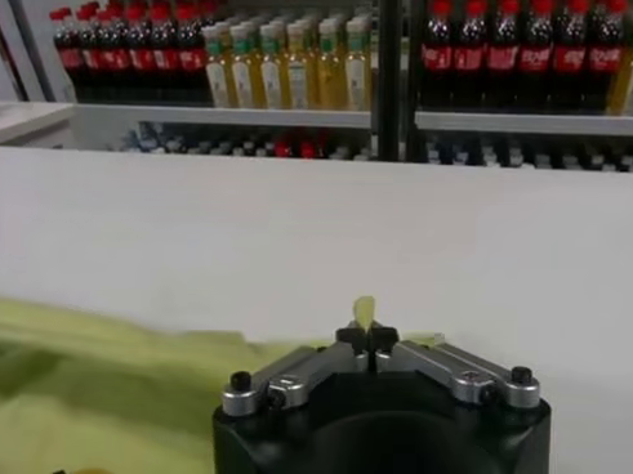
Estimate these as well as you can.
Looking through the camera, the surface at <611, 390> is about 242 mm away.
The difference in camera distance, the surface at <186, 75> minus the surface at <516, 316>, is 837 mm.
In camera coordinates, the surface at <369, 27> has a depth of 983 mm.
